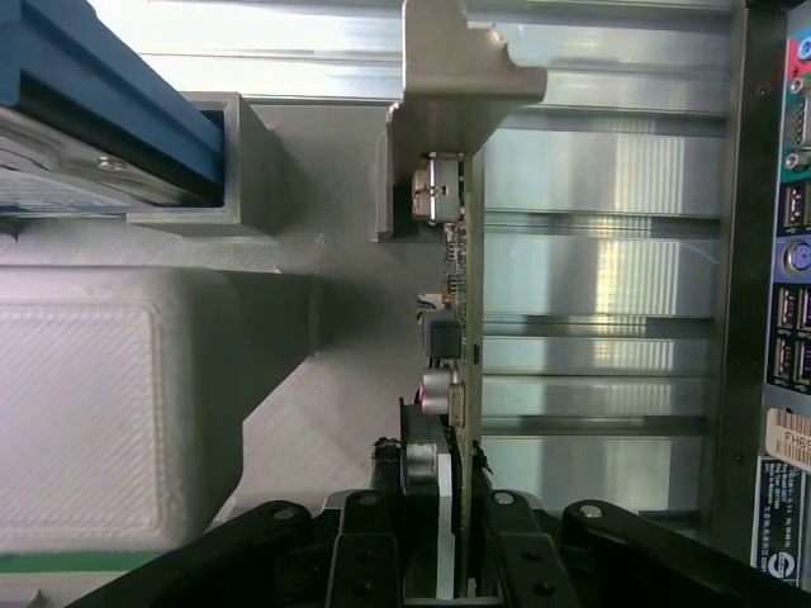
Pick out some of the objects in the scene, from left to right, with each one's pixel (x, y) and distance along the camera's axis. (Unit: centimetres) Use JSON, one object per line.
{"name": "white plastic box", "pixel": [121, 421], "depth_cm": 4.7}
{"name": "computer motherboard port panel", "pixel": [781, 522], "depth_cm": 18.5}

